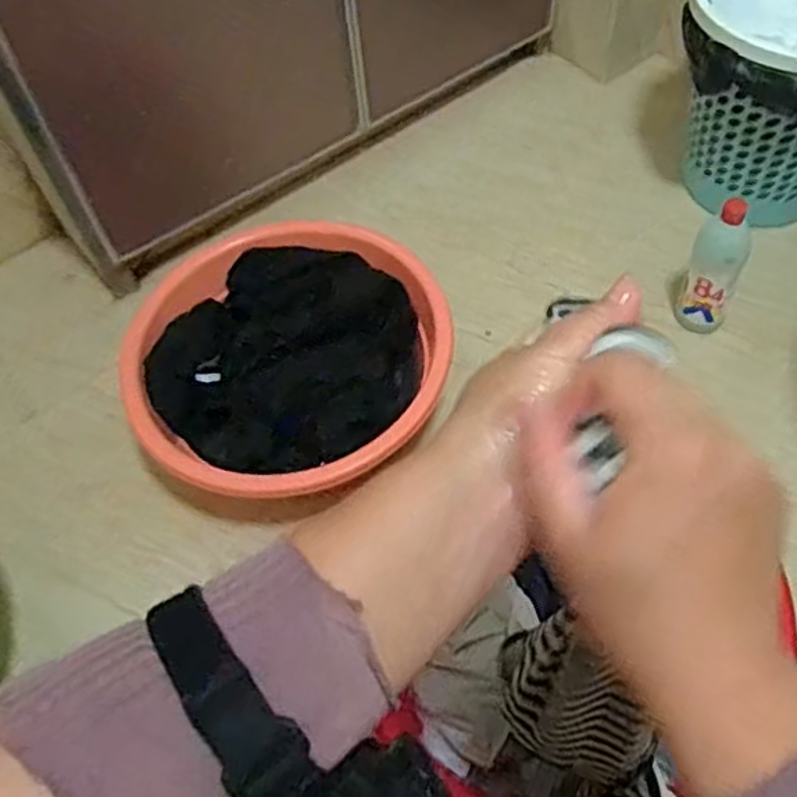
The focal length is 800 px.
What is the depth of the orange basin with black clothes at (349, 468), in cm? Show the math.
Edges: (119, 362), (452, 362)
Actual size ≈ 37.9 cm
Apparent size = 452 - 119 = 333 px
Distance from the camera = focal length × actual size / apparent size = 800 × 37.9 / 333 = 91.1 cm
